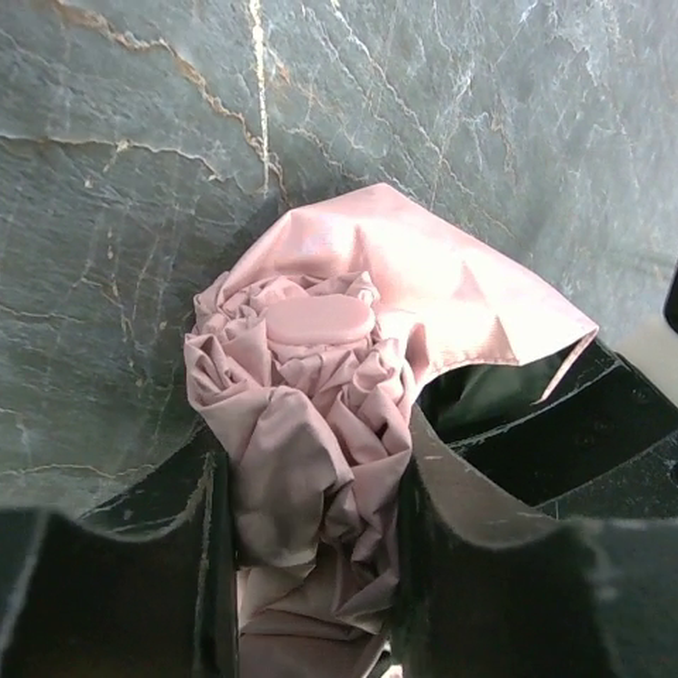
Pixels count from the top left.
Q: Please estimate the fingertips' distance from the pink fabric near (305, 387). Round it.
A: Estimated at 4 cm.
